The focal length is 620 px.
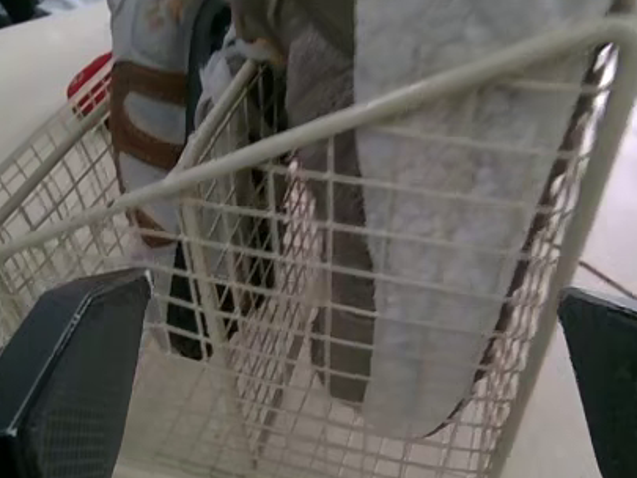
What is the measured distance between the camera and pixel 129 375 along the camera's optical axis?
9.0 centimetres

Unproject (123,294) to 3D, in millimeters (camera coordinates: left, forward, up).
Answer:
(28, 89, -8)

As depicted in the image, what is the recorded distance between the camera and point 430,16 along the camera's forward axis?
11.8 cm

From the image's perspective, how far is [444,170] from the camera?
0.13 meters

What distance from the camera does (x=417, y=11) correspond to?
4.67 inches

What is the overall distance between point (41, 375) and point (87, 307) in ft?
0.04

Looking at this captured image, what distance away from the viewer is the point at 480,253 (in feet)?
0.47

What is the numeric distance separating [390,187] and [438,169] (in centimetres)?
1.1

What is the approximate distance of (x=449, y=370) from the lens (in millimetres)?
169

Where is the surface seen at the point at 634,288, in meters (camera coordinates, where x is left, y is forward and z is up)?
(-0.174, 0.337, -0.027)

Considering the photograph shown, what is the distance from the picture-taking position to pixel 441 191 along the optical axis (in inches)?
5.37

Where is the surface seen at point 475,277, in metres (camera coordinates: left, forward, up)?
(-0.038, 0.147, -0.009)

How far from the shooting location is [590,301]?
0.09m

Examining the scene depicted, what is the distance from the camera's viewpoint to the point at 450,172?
13.3 centimetres
